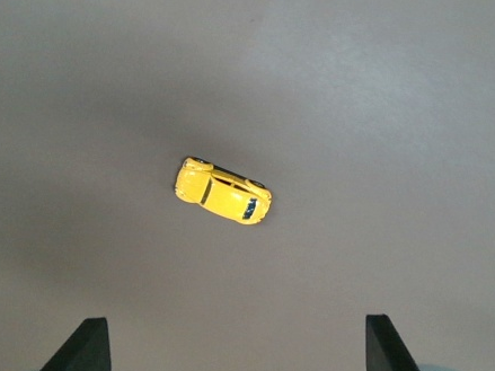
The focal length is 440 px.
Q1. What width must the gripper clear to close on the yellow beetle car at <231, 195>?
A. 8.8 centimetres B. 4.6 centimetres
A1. B

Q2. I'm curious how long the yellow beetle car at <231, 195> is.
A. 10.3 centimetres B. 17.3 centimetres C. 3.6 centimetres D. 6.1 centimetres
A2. A

